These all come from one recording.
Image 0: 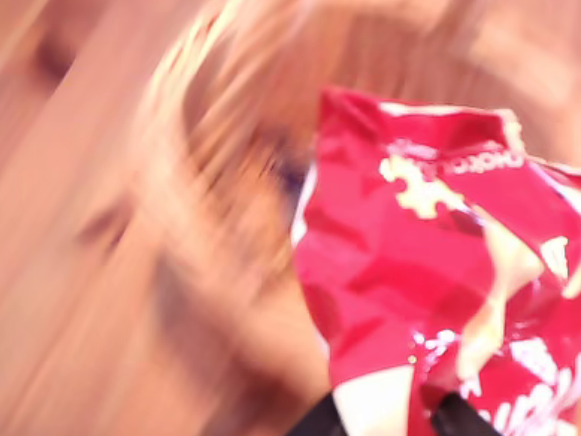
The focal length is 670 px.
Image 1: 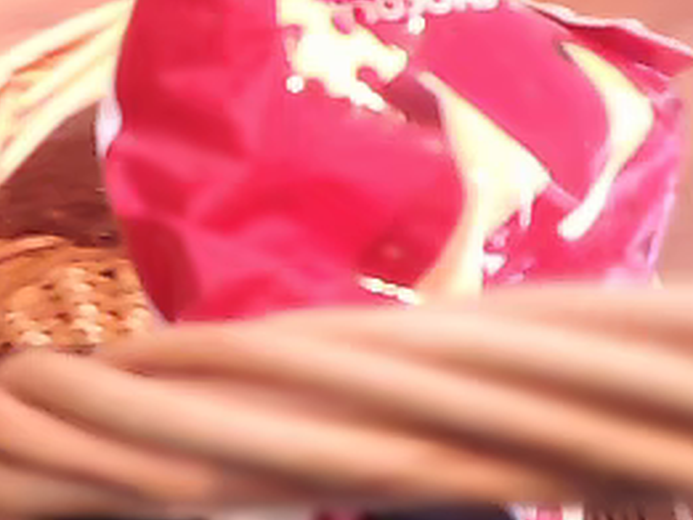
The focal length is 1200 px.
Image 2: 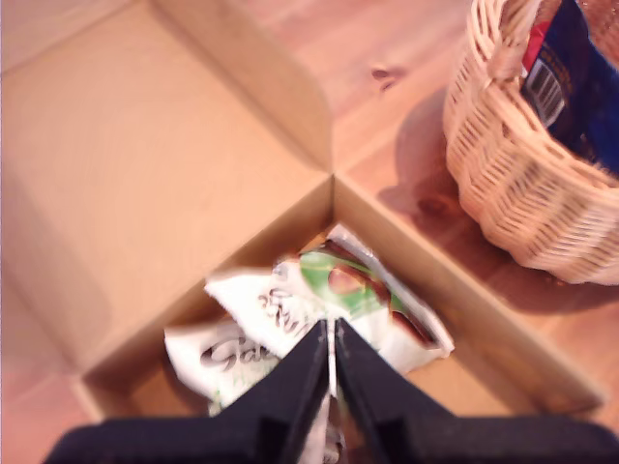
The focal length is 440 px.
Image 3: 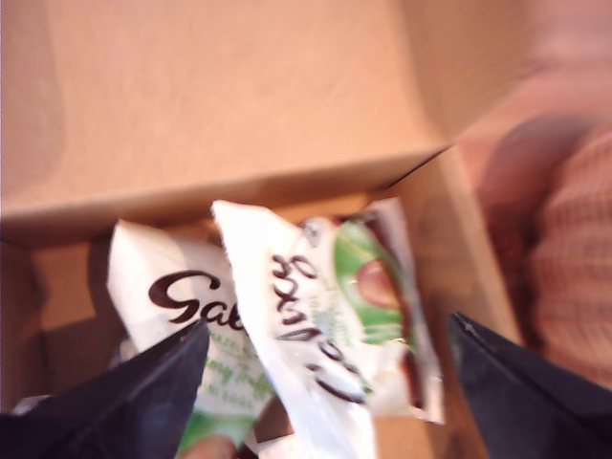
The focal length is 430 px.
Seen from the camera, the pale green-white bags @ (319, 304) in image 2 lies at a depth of 25 cm.
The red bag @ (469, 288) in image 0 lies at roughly 11 cm from the camera.
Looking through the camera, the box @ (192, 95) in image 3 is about 18 cm away.
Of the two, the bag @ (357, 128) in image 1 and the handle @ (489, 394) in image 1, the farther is the bag.
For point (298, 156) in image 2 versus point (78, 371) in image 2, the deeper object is point (298, 156) in image 2.
